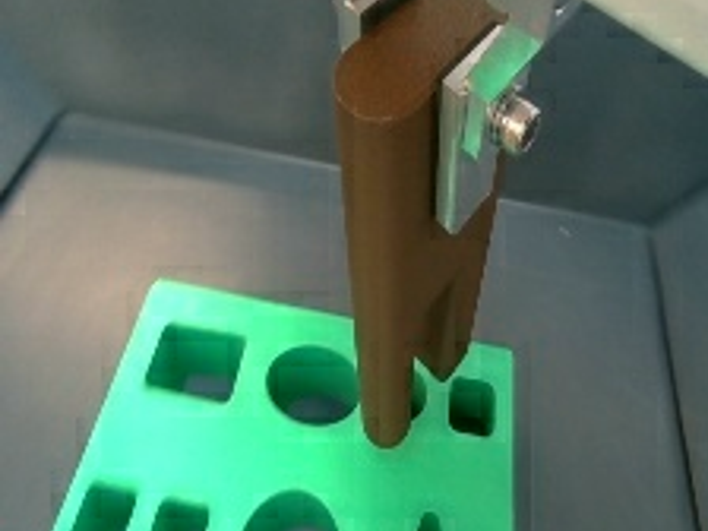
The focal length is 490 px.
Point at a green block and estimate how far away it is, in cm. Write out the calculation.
Position in the image: (197, 459)
Edges: (77, 475), (510, 475)
Size in the image = 510 - 77 = 433 px
Actual size ~ 22.9 cm
Distance = focal length * actual size / size in the image = 490 * 22.9 / 433 = 25.9 cm
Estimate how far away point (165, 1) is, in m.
0.38
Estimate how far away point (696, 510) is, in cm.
31.5
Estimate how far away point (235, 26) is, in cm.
38.5
